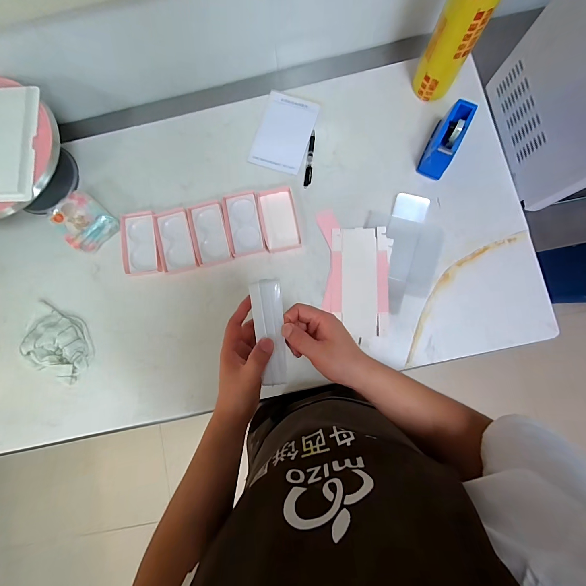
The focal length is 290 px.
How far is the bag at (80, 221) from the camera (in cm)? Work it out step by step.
Endpoints: (62, 199), (103, 244)
Real span ≈ 14.2 cm
Span in pixels = sqrt((103 - 62)^2 + (244 - 199)^2) = 61 px
Depth = focal length * real span / span in pixels = 290 * 14.2 / 61 = 67.5 cm
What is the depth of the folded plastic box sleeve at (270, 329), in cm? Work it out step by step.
Endpoints: (263, 279), (277, 385)
Real span ≈ 13.6 cm
Span in pixels = sqrt((277 - 263)^2 + (385 - 279)^2) = 107 px
Depth = focal length * real span / span in pixels = 290 * 13.6 / 107 = 36.9 cm
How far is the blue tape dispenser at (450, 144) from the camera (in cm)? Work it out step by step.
Endpoints: (465, 99), (426, 177)
Real span ≈ 19.1 cm
Span in pixels = sqrt((465 - 426)^2 + (177 - 99)^2) = 87 px
Depth = focal length * real span / span in pixels = 290 * 19.1 / 87 = 63.7 cm
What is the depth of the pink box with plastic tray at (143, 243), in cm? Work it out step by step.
Endpoints: (135, 213), (143, 274)
Real span ≈ 14.7 cm
Span in pixels = sqrt((143 - 135)^2 + (274 - 213)^2) = 62 px
Depth = focal length * real span / span in pixels = 290 * 14.7 / 62 = 68.8 cm
